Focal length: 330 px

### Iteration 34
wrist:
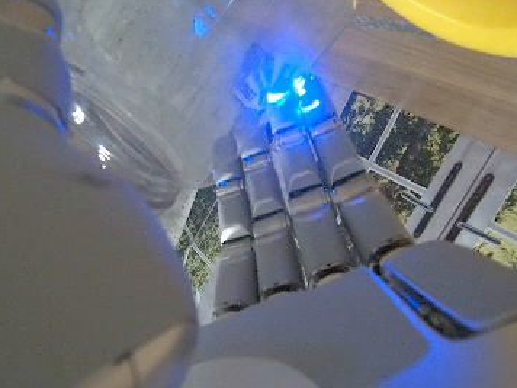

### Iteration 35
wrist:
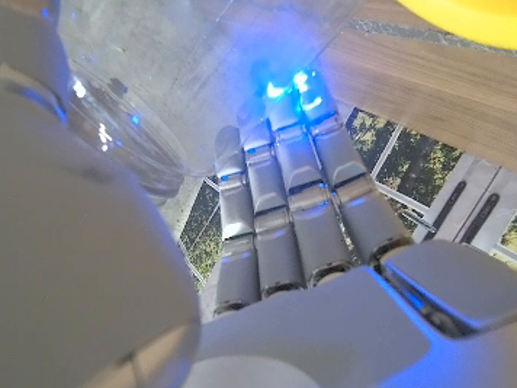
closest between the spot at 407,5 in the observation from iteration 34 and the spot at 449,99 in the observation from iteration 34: The spot at 407,5 in the observation from iteration 34
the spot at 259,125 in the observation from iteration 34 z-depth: 13.5 cm
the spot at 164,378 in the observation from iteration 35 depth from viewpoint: 5.1 cm
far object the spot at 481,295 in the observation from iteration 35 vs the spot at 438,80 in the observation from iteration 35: The spot at 438,80 in the observation from iteration 35
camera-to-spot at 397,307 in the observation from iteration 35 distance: 6.3 cm
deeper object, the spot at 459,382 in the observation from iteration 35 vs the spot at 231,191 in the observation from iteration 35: The spot at 231,191 in the observation from iteration 35
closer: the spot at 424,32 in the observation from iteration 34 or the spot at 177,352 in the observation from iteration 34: The spot at 177,352 in the observation from iteration 34
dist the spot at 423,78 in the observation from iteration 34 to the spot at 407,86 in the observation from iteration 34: 5.9 cm
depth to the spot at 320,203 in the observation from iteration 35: 11.1 cm
